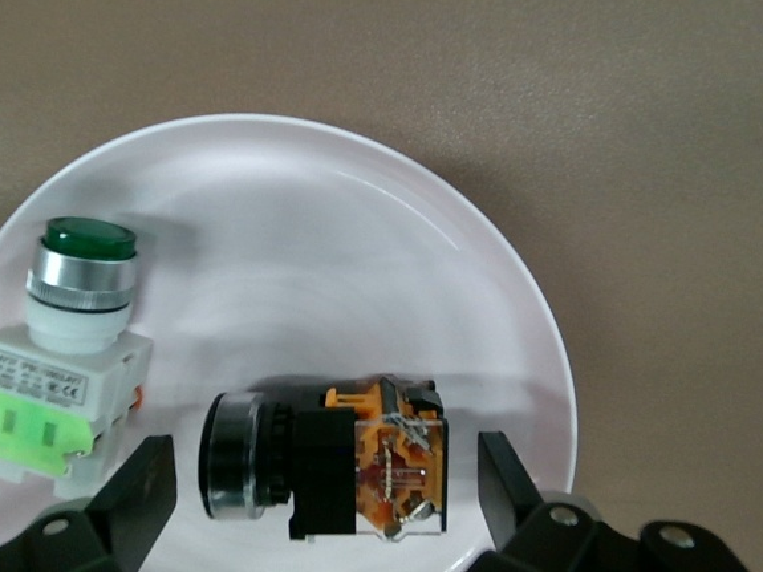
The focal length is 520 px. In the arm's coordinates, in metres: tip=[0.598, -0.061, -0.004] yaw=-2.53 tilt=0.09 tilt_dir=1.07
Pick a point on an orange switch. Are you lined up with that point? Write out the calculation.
Orange switch: pixel (323, 461)
Going straight down, the gripper lands at: (326, 442)
Offset right in the picture ≈ 0.003 m
Offset up in the picture ≈ 0.008 m (measured in the arm's xy plane; from this camera angle, the point appears below the landing spot)
Picture right, in the arm's axes = (cos(yaw), sin(yaw)) = (cos(-2.53), sin(-2.53)) = (-0.819, -0.574)
Picture up, in the arm's axes = (-sin(yaw), cos(yaw)) = (0.574, -0.819)
Move = offset right × picture right + offset up × picture up = 0.003 × (-0.819, -0.574) + 0.008 × (0.574, -0.819) = (0.002, -0.008) m
New position = tip + move = (0.598, -0.061) + (0.002, -0.008) = (0.600, -0.069) m
Distance to move = √(0.002² + (-0.008)²) = 0.008 m
Lined up (within 0.02 m)? 0.008 < 0.02, so yes
